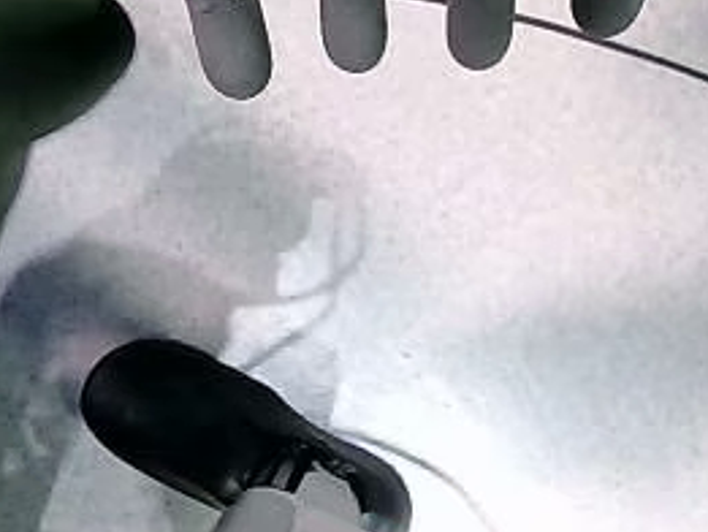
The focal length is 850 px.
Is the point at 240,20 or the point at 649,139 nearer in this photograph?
the point at 240,20

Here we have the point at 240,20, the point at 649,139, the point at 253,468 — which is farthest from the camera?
the point at 649,139

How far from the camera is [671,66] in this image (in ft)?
1.803

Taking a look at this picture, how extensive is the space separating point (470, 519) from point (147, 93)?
32.1 cm

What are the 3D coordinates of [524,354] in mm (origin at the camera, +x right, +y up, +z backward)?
(107, -54, -527)

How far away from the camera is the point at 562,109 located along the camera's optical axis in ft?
1.769

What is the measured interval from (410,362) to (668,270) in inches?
6.95

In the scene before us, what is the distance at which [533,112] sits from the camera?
53.7 centimetres

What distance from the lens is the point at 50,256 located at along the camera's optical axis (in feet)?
1.683

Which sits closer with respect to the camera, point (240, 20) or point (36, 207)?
point (240, 20)

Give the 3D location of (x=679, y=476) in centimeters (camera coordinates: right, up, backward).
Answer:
(20.4, -13.1, -52.7)

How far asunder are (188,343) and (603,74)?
311 mm

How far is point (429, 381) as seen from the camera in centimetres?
52.1

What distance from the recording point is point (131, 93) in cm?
51.9

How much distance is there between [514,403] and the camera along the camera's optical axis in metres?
0.525

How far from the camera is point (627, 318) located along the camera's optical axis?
534mm

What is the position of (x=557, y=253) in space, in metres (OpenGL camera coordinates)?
(0.129, 0.008, -0.532)

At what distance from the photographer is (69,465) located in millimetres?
508

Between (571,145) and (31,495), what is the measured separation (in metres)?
0.385

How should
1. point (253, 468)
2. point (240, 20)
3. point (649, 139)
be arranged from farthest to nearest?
point (649, 139)
point (253, 468)
point (240, 20)

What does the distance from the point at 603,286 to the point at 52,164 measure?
34.2 cm

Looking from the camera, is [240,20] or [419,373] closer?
[240,20]

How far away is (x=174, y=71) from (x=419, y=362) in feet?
0.749
